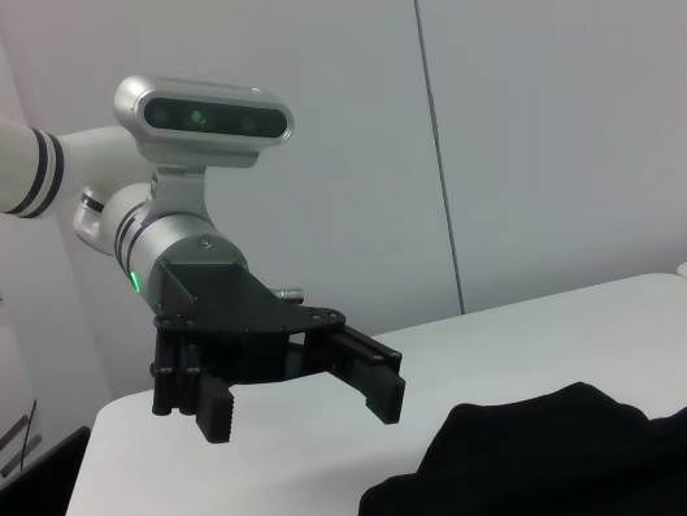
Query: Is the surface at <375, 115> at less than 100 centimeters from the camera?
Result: yes
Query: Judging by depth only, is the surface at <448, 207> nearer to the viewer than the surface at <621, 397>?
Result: no
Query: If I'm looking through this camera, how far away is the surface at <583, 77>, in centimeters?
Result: Close to 82.7 centimeters.
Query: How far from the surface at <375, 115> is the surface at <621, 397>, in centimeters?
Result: approx 38.2 centimeters
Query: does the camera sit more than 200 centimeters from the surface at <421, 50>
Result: no
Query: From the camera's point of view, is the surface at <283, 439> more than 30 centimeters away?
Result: yes
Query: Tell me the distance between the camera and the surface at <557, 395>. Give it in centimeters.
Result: 60.2 centimeters, roughly.
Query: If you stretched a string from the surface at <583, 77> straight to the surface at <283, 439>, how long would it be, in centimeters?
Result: 49.1 centimeters
